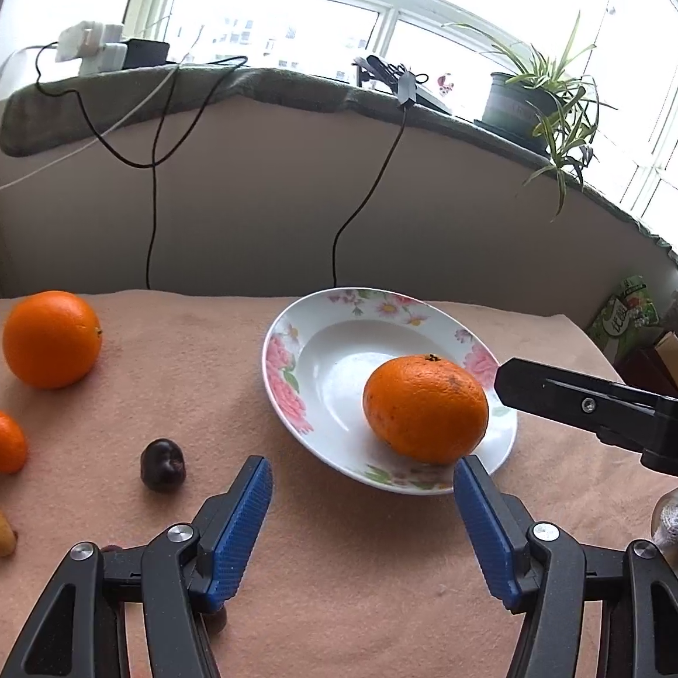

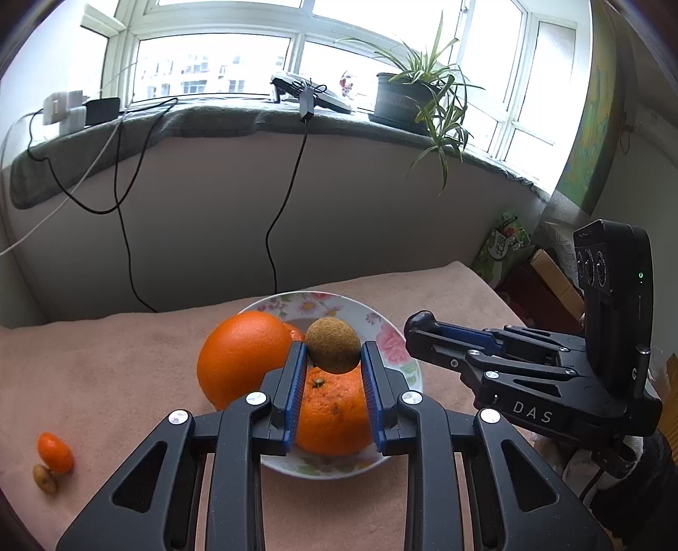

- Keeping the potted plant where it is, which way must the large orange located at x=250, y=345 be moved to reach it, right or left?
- Right
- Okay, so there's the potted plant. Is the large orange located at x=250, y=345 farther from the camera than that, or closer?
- Closer
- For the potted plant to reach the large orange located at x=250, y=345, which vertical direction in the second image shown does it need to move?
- Down
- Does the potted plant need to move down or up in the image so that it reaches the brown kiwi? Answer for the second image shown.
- Down
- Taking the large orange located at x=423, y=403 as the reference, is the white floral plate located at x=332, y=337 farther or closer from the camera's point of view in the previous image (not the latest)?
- Farther
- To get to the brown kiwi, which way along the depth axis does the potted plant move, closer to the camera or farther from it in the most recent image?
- Closer
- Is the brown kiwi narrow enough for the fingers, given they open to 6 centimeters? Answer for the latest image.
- Yes
